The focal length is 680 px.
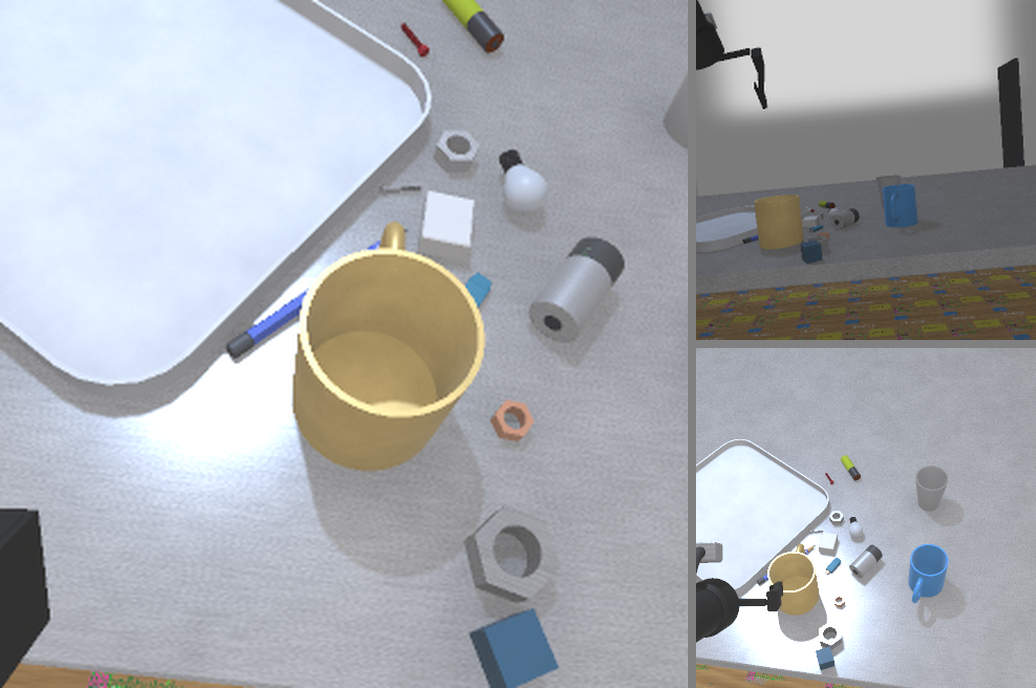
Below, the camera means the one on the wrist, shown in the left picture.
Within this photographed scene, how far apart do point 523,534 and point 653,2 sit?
480 millimetres

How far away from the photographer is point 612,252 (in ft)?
1.32

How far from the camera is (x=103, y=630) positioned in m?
0.32

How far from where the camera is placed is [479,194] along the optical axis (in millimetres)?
451

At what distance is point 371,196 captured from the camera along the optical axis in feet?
1.44

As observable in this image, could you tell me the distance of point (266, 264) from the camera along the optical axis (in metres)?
0.41

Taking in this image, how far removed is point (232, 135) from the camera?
1.459 feet

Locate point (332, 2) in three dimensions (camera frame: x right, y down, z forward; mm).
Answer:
(-9, -262, 515)

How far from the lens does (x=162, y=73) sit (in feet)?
1.51

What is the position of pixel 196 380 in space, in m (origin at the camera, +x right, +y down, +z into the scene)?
(-0.079, 0.019, 0.373)

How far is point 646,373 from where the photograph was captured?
406 mm

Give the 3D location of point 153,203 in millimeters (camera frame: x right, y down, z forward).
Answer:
(-115, -86, 415)

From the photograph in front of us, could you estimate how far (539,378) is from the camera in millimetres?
396

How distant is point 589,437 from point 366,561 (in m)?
0.15
